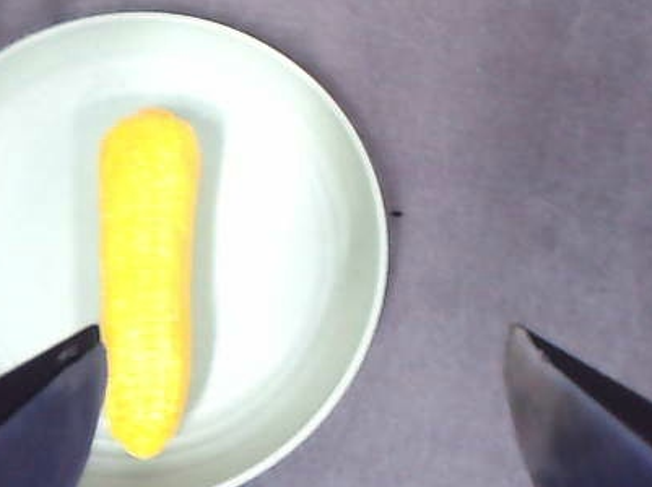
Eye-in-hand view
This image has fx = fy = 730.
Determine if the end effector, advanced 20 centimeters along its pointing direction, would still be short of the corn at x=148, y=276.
No
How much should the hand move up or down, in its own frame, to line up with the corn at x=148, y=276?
Down 5.2 centimeters
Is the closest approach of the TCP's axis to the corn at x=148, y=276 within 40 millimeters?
No
